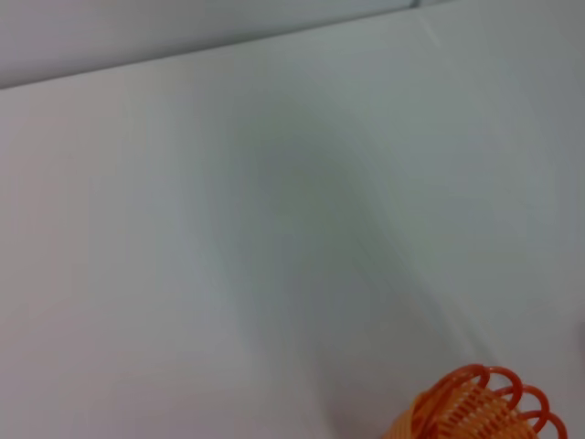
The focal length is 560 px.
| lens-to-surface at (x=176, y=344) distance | 30 cm |
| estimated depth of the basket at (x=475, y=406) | 30 cm |
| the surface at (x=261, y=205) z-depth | 36 cm |
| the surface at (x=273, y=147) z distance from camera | 38 cm |
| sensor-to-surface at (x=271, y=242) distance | 35 cm |
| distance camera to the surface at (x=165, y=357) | 30 cm |
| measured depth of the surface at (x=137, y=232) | 33 cm |
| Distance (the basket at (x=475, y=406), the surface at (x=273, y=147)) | 20 cm |
